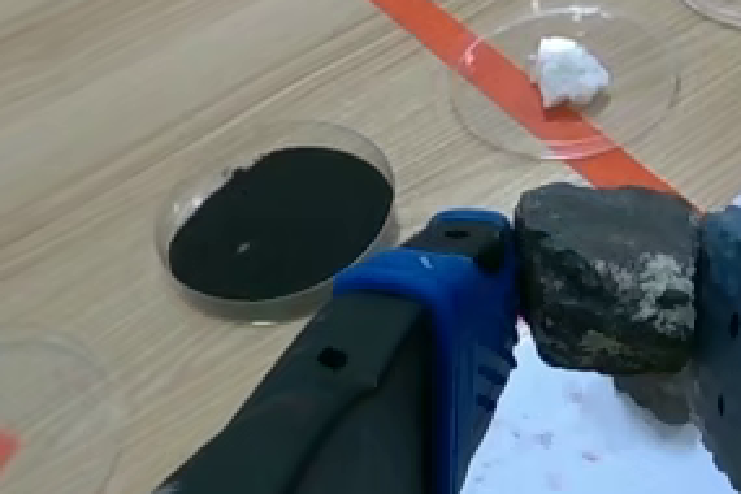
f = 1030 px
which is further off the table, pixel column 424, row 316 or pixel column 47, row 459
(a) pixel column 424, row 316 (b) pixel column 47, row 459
a
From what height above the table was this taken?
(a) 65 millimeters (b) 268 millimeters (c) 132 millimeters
b
